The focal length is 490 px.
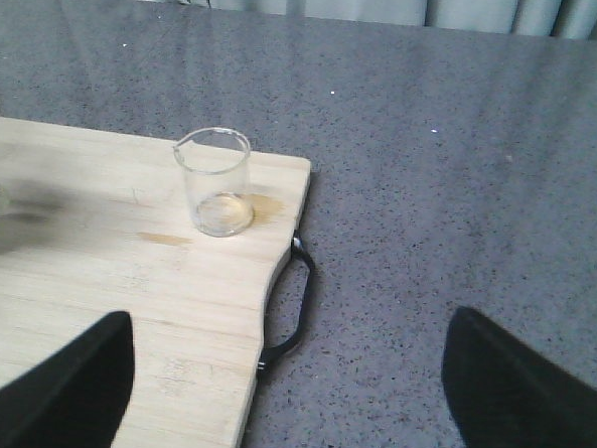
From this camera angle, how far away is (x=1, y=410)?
7.4cm

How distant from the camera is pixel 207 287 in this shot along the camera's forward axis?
1.034 feet

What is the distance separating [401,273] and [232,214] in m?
0.13

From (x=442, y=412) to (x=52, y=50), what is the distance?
0.56m

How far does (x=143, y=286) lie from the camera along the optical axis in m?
0.32

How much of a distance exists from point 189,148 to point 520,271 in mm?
247

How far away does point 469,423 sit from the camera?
9.8cm

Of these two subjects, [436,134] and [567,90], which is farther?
[567,90]

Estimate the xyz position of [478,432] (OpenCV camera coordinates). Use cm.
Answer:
(3.3, 3.9, 9.4)

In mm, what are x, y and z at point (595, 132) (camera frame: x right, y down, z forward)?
(287, -89, 479)

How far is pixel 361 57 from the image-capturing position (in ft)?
1.92

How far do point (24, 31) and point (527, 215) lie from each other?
61.1cm

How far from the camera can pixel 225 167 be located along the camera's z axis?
1.119ft

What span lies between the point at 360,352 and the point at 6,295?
22.1 cm

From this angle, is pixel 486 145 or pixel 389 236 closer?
pixel 389 236

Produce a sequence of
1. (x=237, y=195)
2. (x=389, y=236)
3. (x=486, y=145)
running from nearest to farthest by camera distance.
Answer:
(x=237, y=195) < (x=389, y=236) < (x=486, y=145)

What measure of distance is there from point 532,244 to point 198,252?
24.5cm

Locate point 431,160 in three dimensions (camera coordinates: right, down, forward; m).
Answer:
(0.120, -0.057, 0.443)

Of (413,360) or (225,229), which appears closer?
(413,360)

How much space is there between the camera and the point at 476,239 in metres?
0.37

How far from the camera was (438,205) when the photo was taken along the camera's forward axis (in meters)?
0.40

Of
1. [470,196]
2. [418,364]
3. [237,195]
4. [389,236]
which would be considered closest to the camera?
[418,364]

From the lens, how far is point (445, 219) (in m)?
0.39
